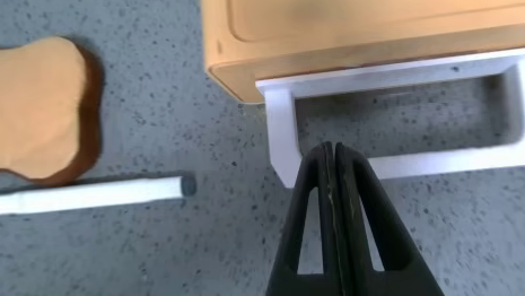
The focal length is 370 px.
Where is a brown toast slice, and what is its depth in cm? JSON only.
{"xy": [16, 123], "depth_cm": 23.4}
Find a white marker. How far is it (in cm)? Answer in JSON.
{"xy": [84, 194], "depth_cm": 23.5}
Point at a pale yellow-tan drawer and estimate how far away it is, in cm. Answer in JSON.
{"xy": [400, 22], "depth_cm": 15.7}
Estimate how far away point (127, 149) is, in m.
0.25
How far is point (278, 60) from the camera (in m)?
0.17
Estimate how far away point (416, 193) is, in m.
0.23
